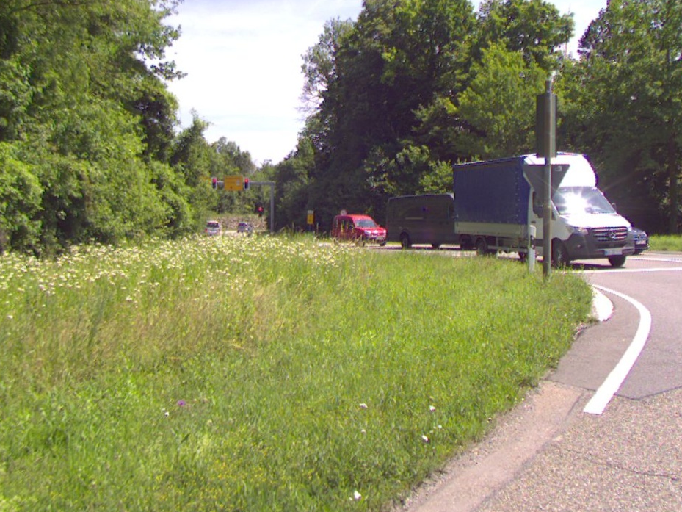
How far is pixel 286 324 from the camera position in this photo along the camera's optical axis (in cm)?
912

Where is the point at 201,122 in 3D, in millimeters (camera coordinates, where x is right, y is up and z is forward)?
(-5889, 5407, 29994)

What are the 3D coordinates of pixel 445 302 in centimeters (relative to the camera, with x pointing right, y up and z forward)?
(162, -69, 1187)

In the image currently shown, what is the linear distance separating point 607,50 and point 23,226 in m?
53.9

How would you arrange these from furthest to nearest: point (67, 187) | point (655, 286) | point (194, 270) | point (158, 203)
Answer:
point (158, 203) > point (67, 187) > point (655, 286) > point (194, 270)

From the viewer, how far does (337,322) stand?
957cm

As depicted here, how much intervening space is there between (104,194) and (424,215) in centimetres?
1996

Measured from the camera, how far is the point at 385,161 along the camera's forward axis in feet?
215

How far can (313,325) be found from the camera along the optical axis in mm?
9453

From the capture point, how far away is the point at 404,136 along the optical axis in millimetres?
67891

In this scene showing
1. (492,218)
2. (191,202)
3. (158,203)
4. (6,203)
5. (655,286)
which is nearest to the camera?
(6,203)

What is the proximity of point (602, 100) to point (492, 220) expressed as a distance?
32.5m

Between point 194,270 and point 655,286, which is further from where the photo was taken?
point 655,286

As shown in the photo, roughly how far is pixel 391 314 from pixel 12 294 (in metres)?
5.08

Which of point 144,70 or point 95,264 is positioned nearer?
point 95,264

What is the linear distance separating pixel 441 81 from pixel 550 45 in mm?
9446

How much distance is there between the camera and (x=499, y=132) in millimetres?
55028

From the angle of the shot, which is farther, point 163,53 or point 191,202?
point 191,202

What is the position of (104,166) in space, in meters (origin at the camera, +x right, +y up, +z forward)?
(-5.86, 2.13, 17.46)

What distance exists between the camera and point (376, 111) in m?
70.9

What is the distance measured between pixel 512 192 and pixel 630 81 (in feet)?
112

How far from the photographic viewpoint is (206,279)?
9.99 meters

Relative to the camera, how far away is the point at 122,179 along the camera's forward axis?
20.1m
